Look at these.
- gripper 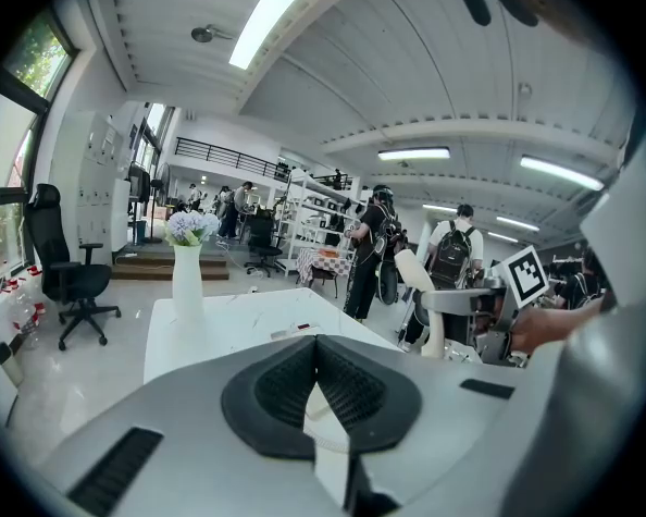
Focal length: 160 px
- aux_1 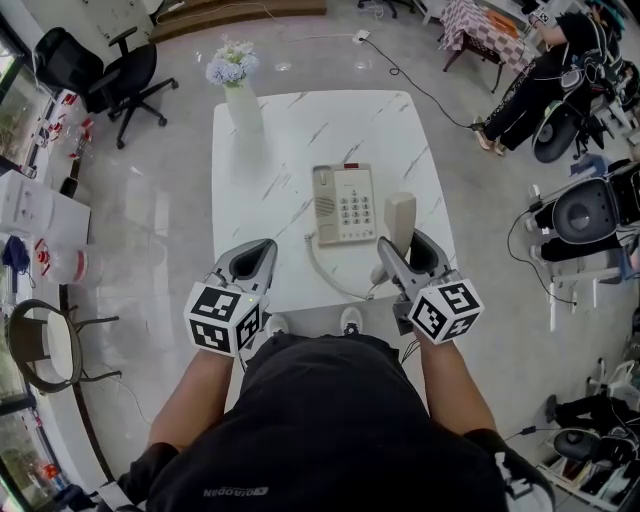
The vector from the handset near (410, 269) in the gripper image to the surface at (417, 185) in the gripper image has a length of 15.8 feet.
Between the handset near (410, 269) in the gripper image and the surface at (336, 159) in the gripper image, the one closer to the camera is the handset near (410, 269) in the gripper image.
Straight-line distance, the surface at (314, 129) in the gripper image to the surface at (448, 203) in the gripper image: 15.0 feet.
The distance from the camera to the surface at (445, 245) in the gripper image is 4.5 feet.
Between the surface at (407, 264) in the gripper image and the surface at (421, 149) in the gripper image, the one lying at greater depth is the surface at (421, 149) in the gripper image.
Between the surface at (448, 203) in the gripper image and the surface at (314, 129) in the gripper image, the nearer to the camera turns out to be the surface at (314, 129) in the gripper image.
